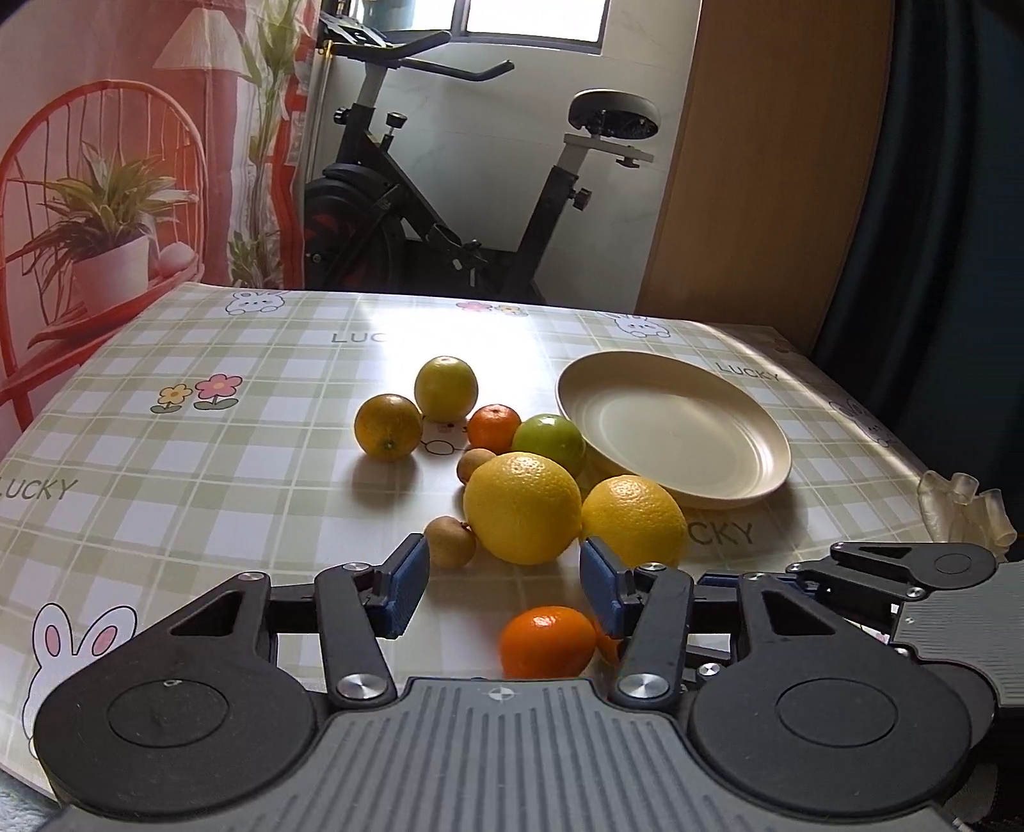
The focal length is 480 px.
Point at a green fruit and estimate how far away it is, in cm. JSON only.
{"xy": [545, 434], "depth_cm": 27.9}
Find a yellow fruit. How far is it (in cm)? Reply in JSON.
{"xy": [520, 501], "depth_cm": 21.9}
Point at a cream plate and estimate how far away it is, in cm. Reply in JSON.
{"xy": [663, 420], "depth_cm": 37.5}
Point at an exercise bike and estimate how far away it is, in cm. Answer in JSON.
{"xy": [357, 206], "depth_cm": 111.5}
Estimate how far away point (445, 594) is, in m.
0.224
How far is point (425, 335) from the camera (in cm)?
45.3
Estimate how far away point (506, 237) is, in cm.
135.8
